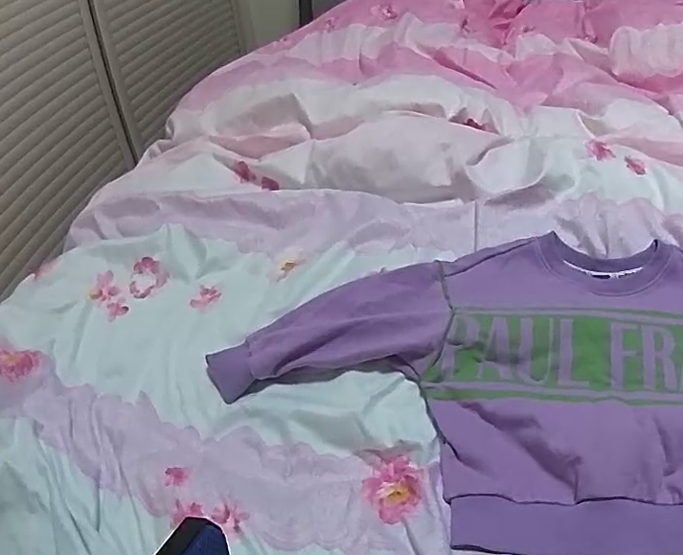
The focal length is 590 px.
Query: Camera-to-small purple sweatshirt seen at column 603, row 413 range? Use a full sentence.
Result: The camera's distance to the small purple sweatshirt seen at column 603, row 413 comes out to 50.2 centimeters.
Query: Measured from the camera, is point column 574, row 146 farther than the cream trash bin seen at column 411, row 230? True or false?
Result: I don't see a cream trash bin.
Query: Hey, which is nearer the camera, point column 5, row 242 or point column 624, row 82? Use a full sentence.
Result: Looking at point column 5, row 242 and point column 624, row 82, what sits nearer the lens is point column 624, row 82.
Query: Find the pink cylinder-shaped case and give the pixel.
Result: I can't tell, because I don't see any pink cylinder-shaped case.
